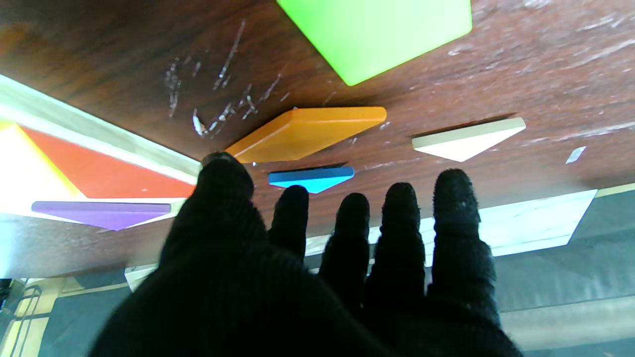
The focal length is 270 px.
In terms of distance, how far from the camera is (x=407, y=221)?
4.99 inches

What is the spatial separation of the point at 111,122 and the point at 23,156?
0.044 m

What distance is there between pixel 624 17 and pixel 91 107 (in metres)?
0.238

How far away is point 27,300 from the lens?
72.1 cm

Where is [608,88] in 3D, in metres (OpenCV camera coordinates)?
(0.176, -0.053, 0.162)

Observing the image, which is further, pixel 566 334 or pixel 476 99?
pixel 566 334

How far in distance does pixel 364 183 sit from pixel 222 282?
216mm

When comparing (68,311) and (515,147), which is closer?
(515,147)

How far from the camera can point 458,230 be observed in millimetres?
111

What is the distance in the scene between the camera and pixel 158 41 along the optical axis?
9.7 cm

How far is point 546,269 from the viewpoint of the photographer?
0.415 m

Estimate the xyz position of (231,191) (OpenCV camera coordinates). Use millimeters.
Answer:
(-26, 5, 80)

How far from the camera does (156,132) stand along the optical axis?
0.480 feet

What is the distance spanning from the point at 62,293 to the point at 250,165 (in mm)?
856

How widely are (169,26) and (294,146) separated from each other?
0.270 feet

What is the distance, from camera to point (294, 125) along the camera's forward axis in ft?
0.450

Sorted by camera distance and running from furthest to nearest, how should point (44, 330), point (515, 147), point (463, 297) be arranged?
point (44, 330)
point (515, 147)
point (463, 297)

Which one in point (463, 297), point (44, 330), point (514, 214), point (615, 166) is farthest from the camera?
point (44, 330)

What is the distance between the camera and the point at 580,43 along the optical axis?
124 mm

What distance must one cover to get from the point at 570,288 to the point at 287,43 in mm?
532

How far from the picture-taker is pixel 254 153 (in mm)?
160

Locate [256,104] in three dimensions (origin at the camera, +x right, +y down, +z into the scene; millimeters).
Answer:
(-32, -35, 135)

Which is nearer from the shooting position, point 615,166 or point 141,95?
point 141,95
